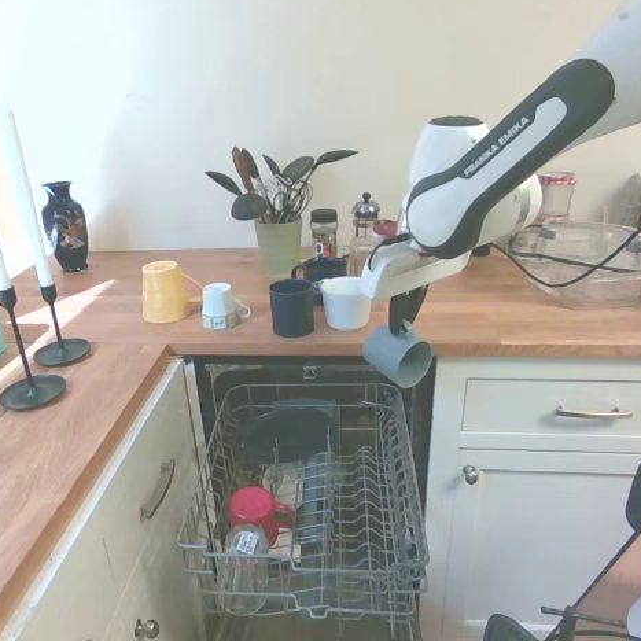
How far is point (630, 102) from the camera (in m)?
0.483
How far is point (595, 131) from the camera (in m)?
0.506
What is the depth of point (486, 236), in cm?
63.2
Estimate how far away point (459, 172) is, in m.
0.591
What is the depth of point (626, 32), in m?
0.474
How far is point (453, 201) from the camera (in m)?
0.600
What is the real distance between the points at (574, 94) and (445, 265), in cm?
37.3
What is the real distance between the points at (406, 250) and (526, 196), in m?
0.176
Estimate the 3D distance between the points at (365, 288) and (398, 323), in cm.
12.2
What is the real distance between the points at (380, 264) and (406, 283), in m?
0.075
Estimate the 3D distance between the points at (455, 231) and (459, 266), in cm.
27.5
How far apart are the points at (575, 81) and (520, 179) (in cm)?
9.6
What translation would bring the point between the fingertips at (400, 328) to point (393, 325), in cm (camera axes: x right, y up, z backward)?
-1.4, 0.5, 0.9
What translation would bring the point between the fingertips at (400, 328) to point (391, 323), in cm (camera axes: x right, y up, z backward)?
-1.6, 0.9, 0.9
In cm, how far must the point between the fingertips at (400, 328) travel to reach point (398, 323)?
3.0
